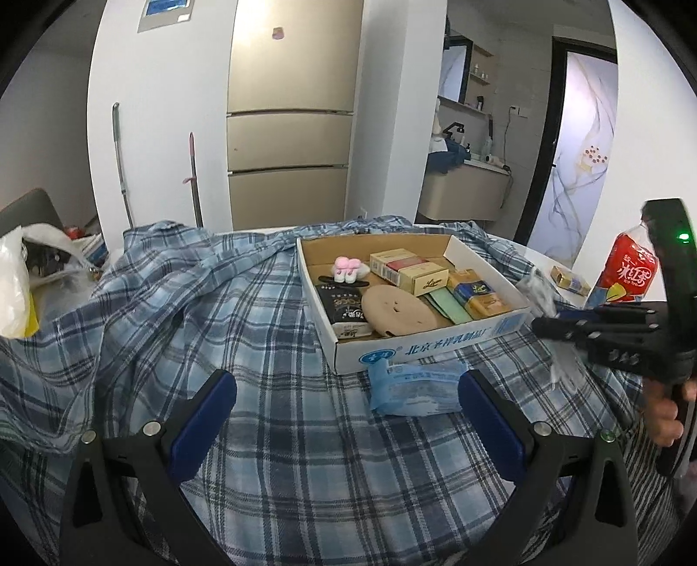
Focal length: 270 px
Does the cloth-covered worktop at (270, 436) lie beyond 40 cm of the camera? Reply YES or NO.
NO
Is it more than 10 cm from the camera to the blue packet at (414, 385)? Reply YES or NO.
YES
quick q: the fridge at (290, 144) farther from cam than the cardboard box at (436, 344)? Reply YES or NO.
YES
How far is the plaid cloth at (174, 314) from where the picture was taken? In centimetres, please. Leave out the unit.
22.5
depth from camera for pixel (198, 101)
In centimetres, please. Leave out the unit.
99.7
